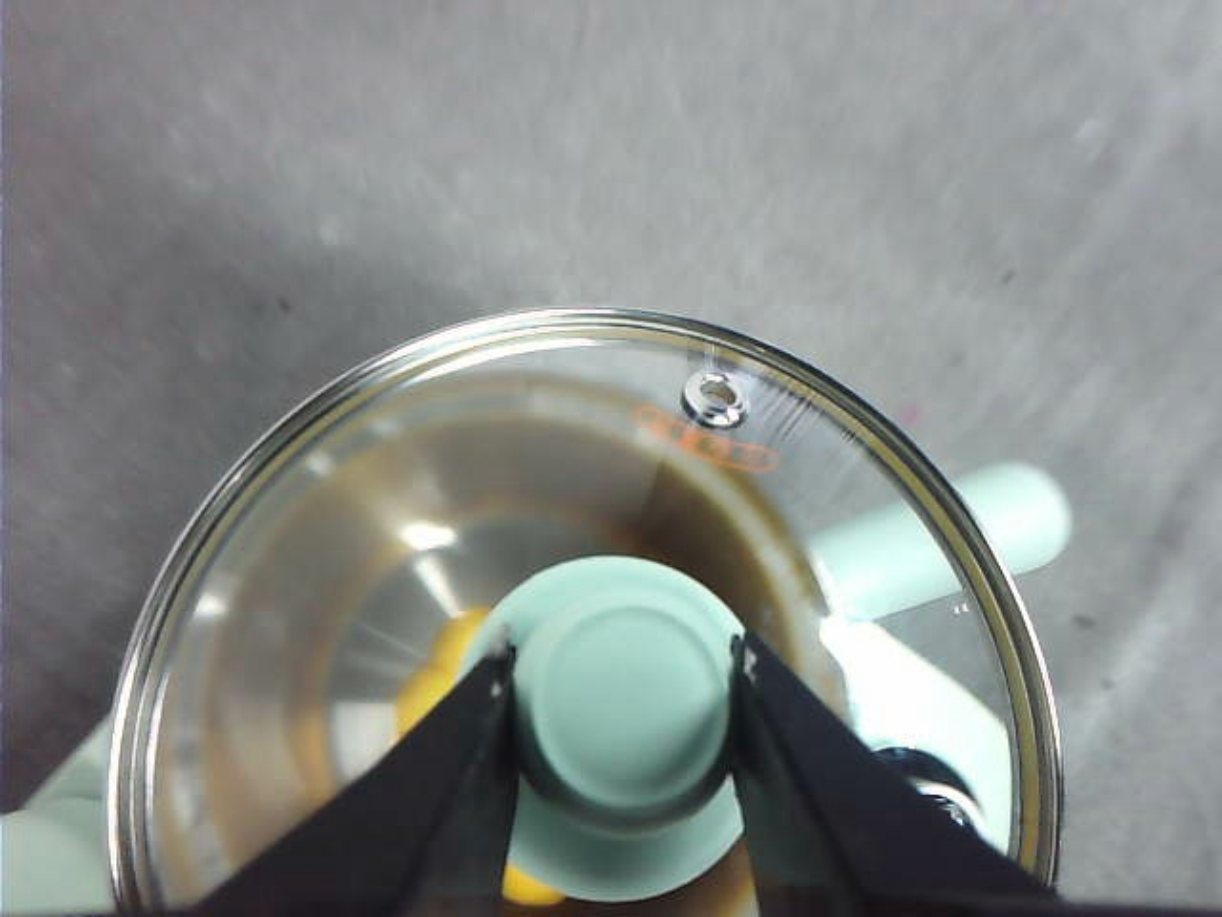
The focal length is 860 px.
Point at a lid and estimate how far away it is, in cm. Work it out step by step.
Location: (506, 447)
Edge pixels: (148, 604), (1025, 616)
Span in pixels = √((1025 - 148)² + (616 - 604)²) = 877 px
Actual span ≈ 15.3 cm
Depth = focal length · actual span / span in pixels = 860 · 15.3 / 877 = 15.0 cm
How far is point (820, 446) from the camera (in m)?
0.170
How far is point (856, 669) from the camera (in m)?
0.180
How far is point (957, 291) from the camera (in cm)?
40.0
